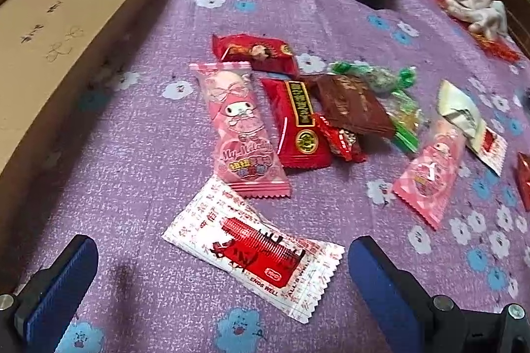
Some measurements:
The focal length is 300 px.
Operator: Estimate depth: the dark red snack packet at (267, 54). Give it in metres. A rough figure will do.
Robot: 0.20 m.
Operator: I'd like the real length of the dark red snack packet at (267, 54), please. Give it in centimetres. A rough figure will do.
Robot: 6 cm.
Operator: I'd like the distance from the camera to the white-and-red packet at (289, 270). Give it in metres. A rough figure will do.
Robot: 0.12 m.
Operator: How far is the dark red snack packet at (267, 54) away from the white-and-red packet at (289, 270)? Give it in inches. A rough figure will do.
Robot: 5 in.
